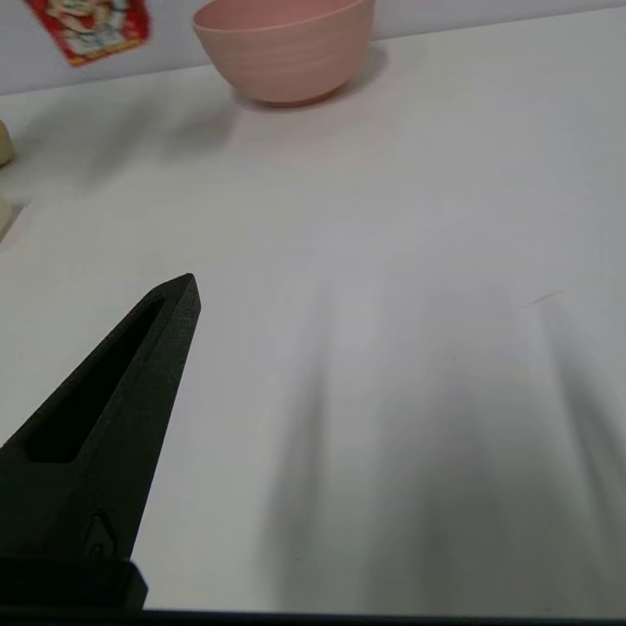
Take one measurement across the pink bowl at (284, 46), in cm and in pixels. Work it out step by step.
Physical size ~ 12.2 cm
Edges: (207, 52), (367, 52)
Apparent size = 367 - 207 = 160 px
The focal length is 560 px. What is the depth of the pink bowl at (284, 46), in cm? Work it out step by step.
Depth = focal length * physical size / apparent size = 560 * 12.2 / 160 = 42.7 cm
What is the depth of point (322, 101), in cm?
46.9
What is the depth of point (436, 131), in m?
0.405
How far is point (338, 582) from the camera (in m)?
0.182
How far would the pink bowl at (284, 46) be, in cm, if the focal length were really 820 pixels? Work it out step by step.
Depth = focal length * physical size / apparent size = 820 * 12.2 / 160 = 62.5 cm
